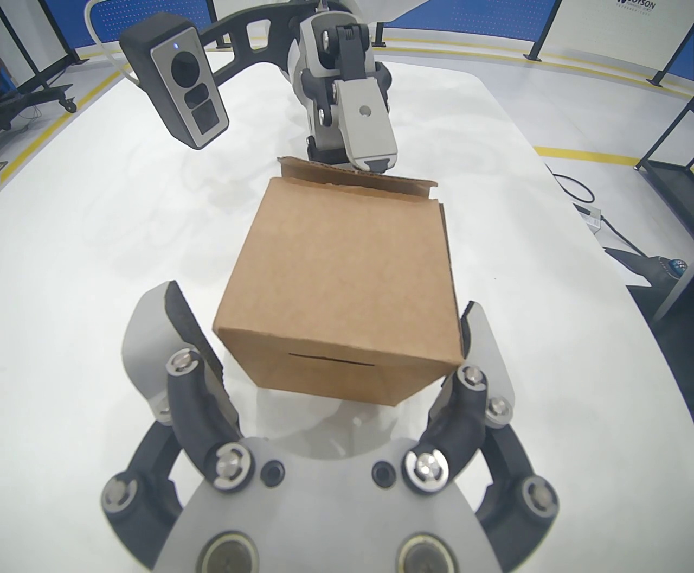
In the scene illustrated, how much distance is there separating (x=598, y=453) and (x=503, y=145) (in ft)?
1.104

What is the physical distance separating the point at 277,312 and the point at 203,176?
233mm

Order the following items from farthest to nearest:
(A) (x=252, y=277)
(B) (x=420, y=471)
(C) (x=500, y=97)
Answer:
(C) (x=500, y=97) > (A) (x=252, y=277) > (B) (x=420, y=471)

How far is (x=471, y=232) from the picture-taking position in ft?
0.744

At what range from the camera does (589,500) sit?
4.75 inches

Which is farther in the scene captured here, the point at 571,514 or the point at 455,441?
the point at 571,514

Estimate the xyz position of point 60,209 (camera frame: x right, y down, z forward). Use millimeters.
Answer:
(-248, -75, 220)

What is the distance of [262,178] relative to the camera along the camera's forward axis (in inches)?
9.92

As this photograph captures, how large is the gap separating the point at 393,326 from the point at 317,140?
148mm

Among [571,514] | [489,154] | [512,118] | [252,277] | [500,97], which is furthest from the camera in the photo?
[500,97]

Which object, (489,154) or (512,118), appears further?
(512,118)

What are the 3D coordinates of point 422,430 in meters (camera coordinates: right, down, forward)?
(0.050, 0.076, 0.140)

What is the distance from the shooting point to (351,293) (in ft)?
0.291

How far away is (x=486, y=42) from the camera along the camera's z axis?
222.3 centimetres

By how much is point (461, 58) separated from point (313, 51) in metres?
3.008

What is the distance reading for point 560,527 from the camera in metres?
0.115

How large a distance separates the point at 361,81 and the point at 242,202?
0.491 ft

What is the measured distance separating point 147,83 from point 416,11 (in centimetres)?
312.1

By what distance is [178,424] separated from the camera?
0.068 m

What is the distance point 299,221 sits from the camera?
0.107m

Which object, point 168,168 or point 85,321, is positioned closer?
point 85,321

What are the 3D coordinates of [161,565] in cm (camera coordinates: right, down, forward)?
(-3.1, 5.0, 4.2)

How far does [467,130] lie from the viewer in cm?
32.9
